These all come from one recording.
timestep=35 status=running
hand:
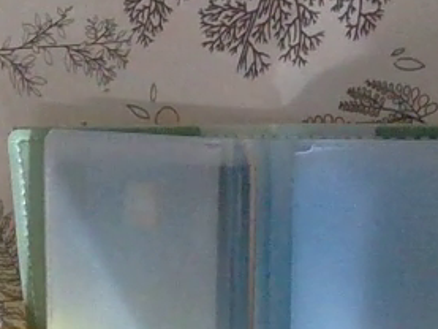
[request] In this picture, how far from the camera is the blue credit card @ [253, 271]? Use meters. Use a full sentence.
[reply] The distance between the lens and the blue credit card @ [253, 271] is 0.135 meters.
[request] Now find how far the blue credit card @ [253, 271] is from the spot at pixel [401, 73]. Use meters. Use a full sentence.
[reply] The segment joining the spot at pixel [401, 73] and the blue credit card @ [253, 271] has a length of 0.053 meters.
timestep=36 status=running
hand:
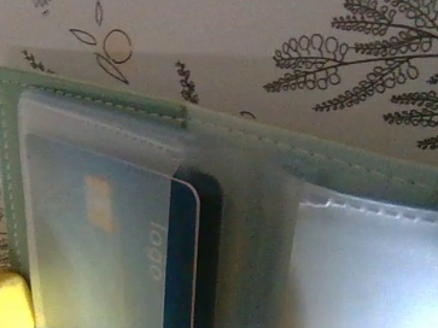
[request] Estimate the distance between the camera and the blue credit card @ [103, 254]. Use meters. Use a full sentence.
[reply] The estimated depth of the blue credit card @ [103, 254] from the camera is 0.108 meters.
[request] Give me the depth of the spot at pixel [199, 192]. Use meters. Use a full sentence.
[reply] The camera is separated from the spot at pixel [199, 192] by 0.092 meters.
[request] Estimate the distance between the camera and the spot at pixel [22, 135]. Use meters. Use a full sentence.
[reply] In this image, the depth of the spot at pixel [22, 135] is roughly 0.118 meters.
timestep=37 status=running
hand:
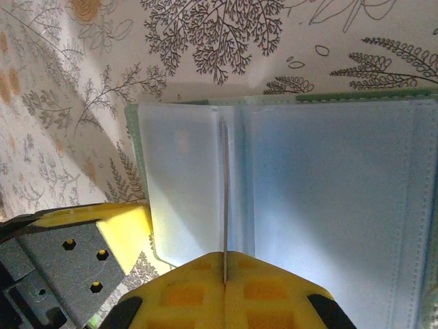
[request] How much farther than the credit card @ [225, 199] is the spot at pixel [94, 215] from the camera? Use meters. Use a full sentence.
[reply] The depth of the spot at pixel [94, 215] minus the depth of the credit card @ [225, 199] comes out to 0.032 meters.
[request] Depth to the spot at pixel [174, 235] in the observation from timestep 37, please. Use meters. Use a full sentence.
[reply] From where the picture was taken, the spot at pixel [174, 235] in the observation from timestep 37 is about 0.154 meters away.
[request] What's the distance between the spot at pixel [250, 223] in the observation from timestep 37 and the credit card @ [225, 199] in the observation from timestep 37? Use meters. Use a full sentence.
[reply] A straight line from the spot at pixel [250, 223] in the observation from timestep 37 to the credit card @ [225, 199] in the observation from timestep 37 would be 0.016 meters long.
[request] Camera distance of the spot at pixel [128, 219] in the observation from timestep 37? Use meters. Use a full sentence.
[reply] The camera is separated from the spot at pixel [128, 219] in the observation from timestep 37 by 0.157 meters.
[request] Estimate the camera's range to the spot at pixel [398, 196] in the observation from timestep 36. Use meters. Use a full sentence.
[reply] The z-distance from the camera to the spot at pixel [398, 196] in the observation from timestep 36 is 0.081 meters.
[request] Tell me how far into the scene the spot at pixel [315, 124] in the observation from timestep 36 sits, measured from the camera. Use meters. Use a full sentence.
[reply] The spot at pixel [315, 124] in the observation from timestep 36 is at a depth of 0.092 meters.
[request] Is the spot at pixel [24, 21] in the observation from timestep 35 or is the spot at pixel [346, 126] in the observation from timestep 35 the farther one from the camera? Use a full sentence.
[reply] Between the spot at pixel [24, 21] in the observation from timestep 35 and the spot at pixel [346, 126] in the observation from timestep 35, the more distant from the lens is the spot at pixel [24, 21] in the observation from timestep 35.
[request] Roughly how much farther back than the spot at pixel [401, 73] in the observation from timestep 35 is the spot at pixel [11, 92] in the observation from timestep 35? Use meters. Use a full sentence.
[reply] Taking the spot at pixel [401, 73] in the observation from timestep 35 as the reference, the spot at pixel [11, 92] in the observation from timestep 35 is farther away by 0.060 meters.
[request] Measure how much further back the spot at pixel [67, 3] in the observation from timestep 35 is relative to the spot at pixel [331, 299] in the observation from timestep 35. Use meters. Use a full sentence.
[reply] Along the optical axis, the spot at pixel [67, 3] in the observation from timestep 35 lies beyond the spot at pixel [331, 299] in the observation from timestep 35 by 0.048 meters.
